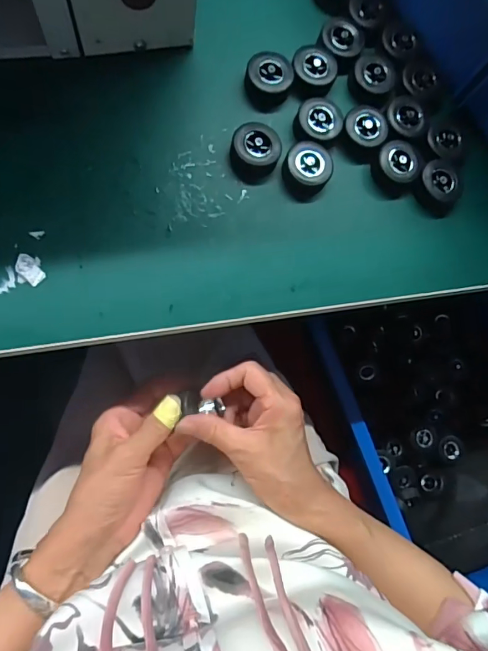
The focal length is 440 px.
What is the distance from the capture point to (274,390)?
1.175 ft

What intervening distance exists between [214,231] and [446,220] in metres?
0.20

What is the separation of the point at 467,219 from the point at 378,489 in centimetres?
31.1

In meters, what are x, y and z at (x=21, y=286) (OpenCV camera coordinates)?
(-0.153, -0.026, 0.304)

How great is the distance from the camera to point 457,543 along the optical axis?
549 millimetres

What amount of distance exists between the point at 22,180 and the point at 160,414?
0.679 feet

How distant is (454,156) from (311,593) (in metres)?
0.35

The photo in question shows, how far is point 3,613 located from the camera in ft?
1.00

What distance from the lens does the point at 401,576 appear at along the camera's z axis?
0.36 metres

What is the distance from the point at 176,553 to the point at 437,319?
0.46 m

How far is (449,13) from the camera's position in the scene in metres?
0.34

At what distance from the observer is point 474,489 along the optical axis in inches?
22.12

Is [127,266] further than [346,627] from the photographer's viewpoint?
Yes

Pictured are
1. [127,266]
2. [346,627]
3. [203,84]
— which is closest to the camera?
[346,627]

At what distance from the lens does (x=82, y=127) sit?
0.35 m

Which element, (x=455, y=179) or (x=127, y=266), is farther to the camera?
(x=455, y=179)

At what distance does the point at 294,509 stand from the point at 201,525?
0.251 ft

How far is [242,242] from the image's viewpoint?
0.34 m

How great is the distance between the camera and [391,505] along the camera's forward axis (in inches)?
19.91

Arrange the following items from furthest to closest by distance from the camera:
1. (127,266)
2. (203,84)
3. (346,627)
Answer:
(203,84) > (127,266) > (346,627)

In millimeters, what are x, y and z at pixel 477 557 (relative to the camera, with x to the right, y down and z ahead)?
(285, 283, 541)

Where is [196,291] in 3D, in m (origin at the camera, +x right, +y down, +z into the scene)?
(-0.035, -0.025, 0.327)
